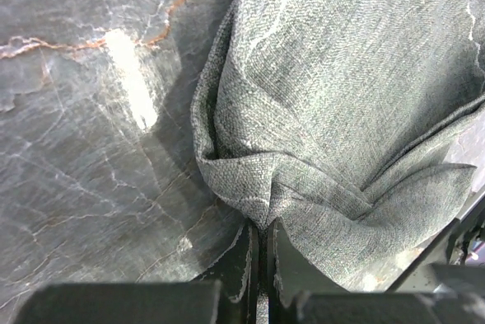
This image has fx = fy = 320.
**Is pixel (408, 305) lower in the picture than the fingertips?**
yes

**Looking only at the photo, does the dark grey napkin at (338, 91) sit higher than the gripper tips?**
yes

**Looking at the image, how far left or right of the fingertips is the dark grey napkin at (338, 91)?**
right by 1.5 in

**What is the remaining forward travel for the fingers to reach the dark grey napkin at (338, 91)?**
roughly 2.3 in

